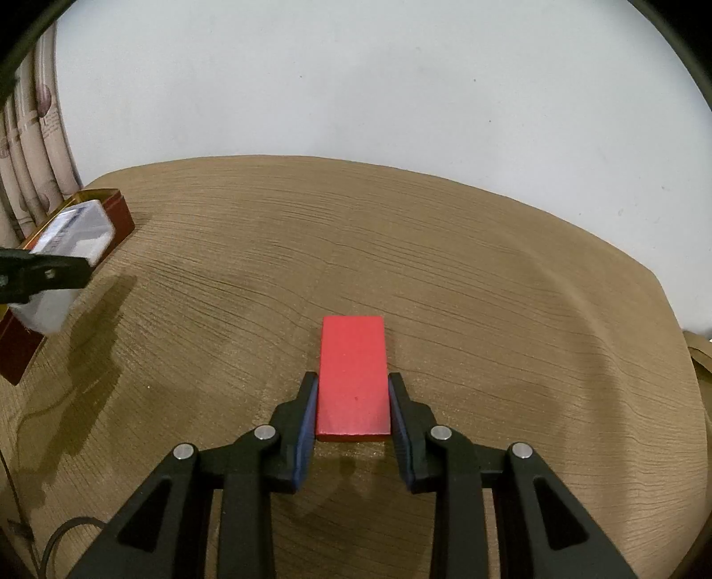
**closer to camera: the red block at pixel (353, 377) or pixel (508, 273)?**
The red block at pixel (353, 377) is the nearer one.

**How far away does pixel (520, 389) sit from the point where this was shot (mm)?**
It's roughly 137 millimeters from the lens.

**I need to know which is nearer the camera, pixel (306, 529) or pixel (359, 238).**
That would be pixel (306, 529).

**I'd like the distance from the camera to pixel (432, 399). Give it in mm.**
Roughly 135 millimeters from the viewpoint.

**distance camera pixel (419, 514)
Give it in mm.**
Pixel (419, 514) sits about 94 millimeters away.

